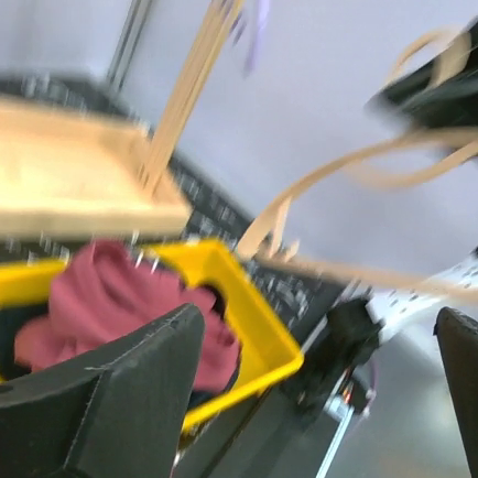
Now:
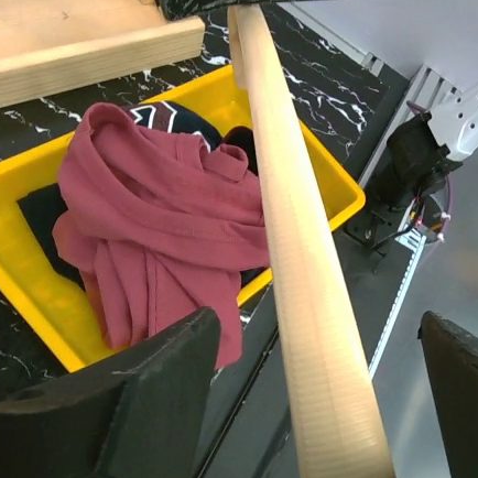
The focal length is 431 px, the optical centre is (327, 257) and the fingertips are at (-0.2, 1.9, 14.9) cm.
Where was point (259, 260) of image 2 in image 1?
[211, 380]
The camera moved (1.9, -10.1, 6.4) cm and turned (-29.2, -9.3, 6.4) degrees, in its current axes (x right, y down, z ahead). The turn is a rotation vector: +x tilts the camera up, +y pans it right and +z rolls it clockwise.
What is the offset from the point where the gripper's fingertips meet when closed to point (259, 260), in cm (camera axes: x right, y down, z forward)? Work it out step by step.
In image 1: (211, 380)
Lens distortion: small
Corrected for the turn = (211, 380) rotated by (29.2, 9.3, -6.4) degrees = (288, 163)
Shift in y = 163 - 260 = -97 px
Pixels from centre = 163 - 257 = -94 px
Depth = (focal length * move down - pixels from centre * move ahead) / shift = (431 * (-10.1) - (-94) * 6.4) / (-97) = (-4353.1 - (-601.6)) / (-97) = -3751.5 / (-97) = 38.7 cm
Right of the camera = (x - centre x) * depth / focal length = (259 - 327) * 38.7 / 431 = -6.1 cm
Down from the camera = (y - centre y) * depth / focal length = (260 - 257) * 38.7 / 431 = 0.3 cm
From the fingertips = (right, down, depth) - fingertips = (-6.1, 0.3, 38.7) - (-0.2, 1.9, 14.9) = (-5.9, -1.6, 23.8) cm
If I closed now, would that point be between the fingertips? no
